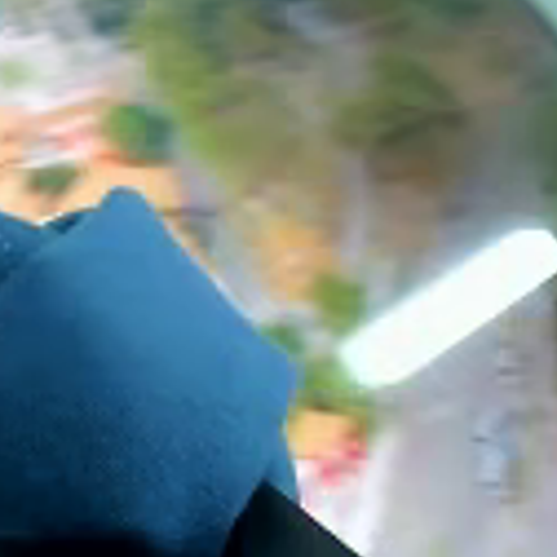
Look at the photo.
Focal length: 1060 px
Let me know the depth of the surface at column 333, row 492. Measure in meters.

Roughly 0.700 meters.

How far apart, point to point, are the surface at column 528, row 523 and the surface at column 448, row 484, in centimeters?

Looks like 6.6 centimeters.

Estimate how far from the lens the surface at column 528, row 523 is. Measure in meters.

It's roughly 0.761 meters from the lens.

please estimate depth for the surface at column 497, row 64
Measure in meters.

The surface at column 497, row 64 sits about 1.049 meters away.

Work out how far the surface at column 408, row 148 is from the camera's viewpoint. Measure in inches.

Looks like 36.3 inches.

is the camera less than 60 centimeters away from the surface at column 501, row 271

No

